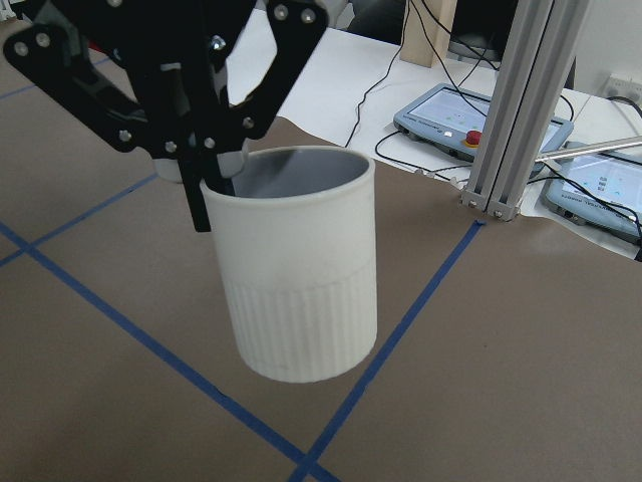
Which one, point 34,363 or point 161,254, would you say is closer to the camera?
point 34,363

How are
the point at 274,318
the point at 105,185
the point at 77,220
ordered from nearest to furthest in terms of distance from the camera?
1. the point at 274,318
2. the point at 77,220
3. the point at 105,185

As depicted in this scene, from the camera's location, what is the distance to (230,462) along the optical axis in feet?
1.169

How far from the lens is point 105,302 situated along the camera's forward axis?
0.472 metres

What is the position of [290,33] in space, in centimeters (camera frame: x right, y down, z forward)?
(-1.3, -8.2, 18.6)

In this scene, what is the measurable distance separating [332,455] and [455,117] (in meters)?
0.751

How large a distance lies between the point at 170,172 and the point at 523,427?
34.2 cm

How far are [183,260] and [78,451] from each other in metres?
0.214

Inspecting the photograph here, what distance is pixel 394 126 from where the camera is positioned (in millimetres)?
965

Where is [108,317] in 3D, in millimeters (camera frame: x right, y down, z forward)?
(-211, 77, 457)

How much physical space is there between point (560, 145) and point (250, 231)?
83.0cm

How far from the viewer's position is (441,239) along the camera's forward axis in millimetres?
550

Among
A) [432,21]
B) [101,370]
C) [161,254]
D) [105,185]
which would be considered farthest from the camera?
[432,21]

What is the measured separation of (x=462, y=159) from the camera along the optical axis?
2.809 feet

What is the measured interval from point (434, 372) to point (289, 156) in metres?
0.260

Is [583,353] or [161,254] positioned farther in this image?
[161,254]

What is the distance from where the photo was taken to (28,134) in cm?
71.5

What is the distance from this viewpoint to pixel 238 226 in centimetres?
20.5

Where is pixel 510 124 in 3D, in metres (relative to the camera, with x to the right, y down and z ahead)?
(0.203, -0.125, 0.502)

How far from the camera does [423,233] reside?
21.98 inches

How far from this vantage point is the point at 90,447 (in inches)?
14.29

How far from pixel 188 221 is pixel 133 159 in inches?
6.83

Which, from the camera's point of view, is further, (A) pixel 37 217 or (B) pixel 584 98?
(B) pixel 584 98
